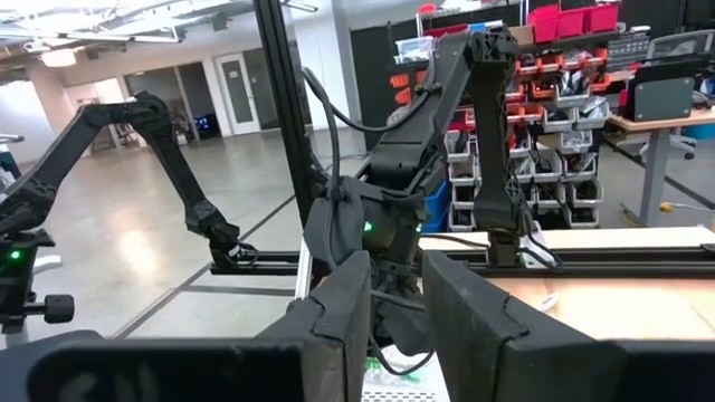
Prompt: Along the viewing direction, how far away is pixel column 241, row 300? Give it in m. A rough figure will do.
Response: The depth is 2.18m.

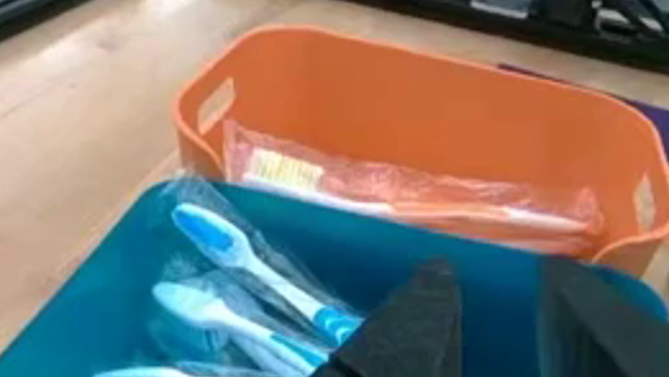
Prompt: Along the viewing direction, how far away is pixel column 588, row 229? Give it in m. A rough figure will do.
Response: The depth is 0.40m.

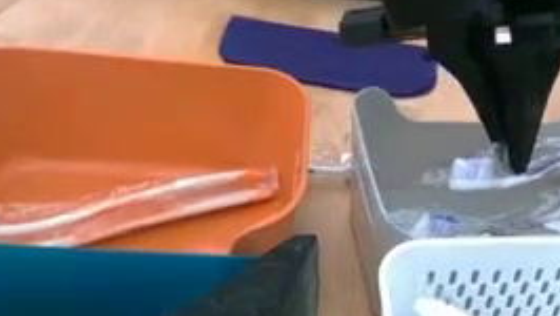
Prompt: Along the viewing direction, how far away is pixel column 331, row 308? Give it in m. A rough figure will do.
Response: The depth is 0.38m.

